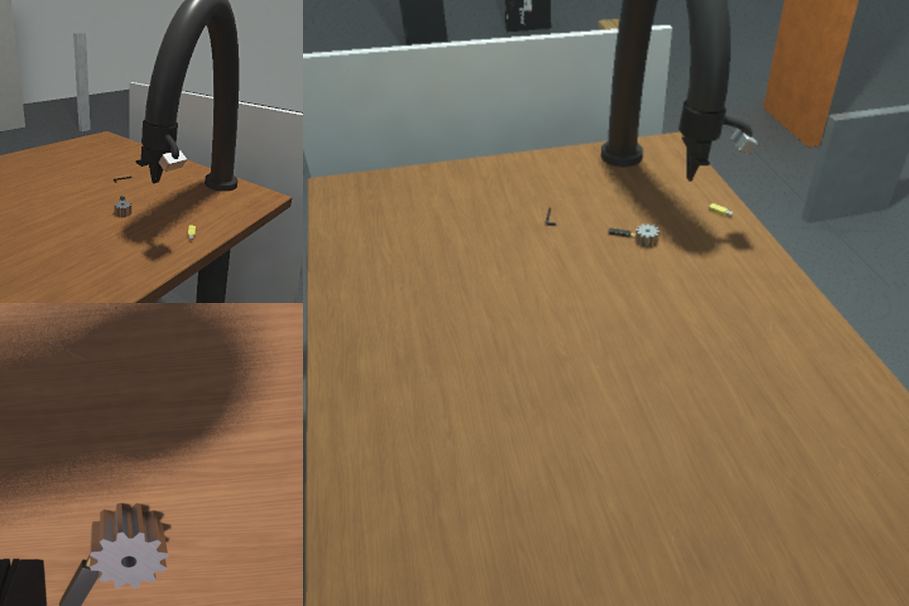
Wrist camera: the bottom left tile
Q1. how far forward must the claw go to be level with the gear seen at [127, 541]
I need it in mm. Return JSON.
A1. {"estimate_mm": 80}

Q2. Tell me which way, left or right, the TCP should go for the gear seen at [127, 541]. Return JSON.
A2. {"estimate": "right"}

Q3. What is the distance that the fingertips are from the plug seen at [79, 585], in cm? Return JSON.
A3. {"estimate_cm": 14.7}

